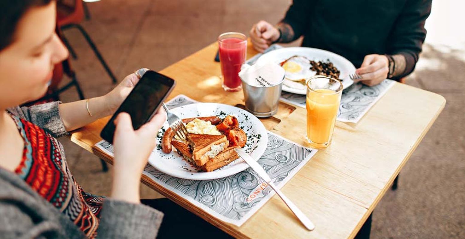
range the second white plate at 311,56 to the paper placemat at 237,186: 54.9 cm.
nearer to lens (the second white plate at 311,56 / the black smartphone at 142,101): The black smartphone.
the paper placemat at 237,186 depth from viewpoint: 99.6 cm.
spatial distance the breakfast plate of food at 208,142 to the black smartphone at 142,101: 16.7 cm.
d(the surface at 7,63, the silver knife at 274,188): 49.6 cm.
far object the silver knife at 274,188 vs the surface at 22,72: The silver knife at 274,188.
